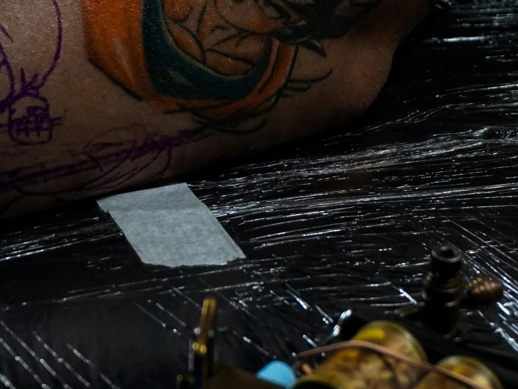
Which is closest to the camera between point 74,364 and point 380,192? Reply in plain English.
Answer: When point 74,364 and point 380,192 are compared by distance to the camera, the closer is point 74,364.
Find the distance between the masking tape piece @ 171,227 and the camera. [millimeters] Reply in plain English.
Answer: From the viewpoint of this photo, the masking tape piece @ 171,227 is 532 millimeters away.
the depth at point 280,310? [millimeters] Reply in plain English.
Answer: In camera coordinates, point 280,310 has a depth of 493 millimeters.
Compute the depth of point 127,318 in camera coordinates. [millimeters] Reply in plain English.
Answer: The z-distance from the camera to point 127,318 is 488 millimeters.
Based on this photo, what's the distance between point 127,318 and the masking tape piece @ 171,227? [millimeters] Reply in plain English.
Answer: Taking depth into account, point 127,318 and the masking tape piece @ 171,227 are 48 millimeters apart.
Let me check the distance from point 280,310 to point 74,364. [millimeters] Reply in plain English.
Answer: Straight-line distance, point 280,310 to point 74,364: 52 millimeters.
